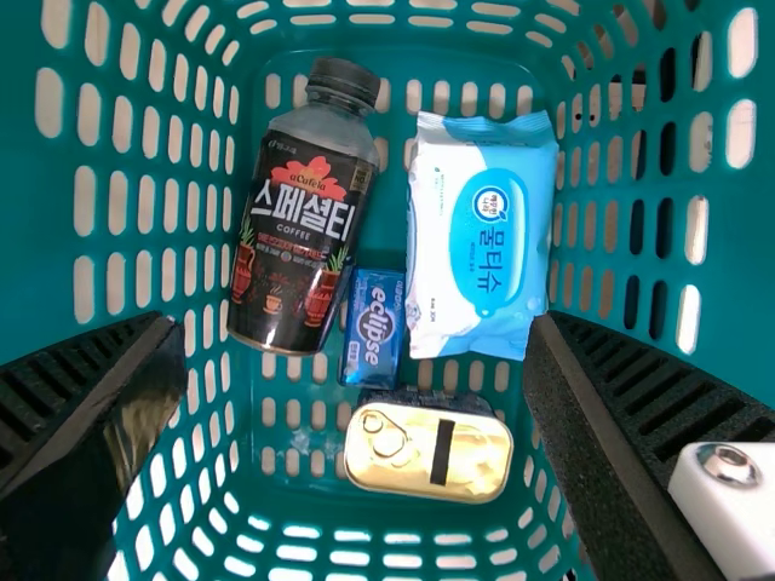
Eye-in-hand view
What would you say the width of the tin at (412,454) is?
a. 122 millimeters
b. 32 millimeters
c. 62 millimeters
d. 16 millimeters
c. 62 millimeters
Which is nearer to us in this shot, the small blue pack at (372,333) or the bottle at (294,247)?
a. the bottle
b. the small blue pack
a. the bottle
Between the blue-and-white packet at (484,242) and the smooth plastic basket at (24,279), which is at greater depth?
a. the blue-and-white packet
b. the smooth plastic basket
a. the blue-and-white packet
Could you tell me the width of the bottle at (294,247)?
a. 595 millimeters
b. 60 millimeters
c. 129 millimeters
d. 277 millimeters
b. 60 millimeters
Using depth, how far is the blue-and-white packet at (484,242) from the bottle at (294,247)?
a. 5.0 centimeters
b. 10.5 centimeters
b. 10.5 centimeters
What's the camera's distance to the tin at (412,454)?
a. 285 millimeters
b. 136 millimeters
a. 285 millimeters
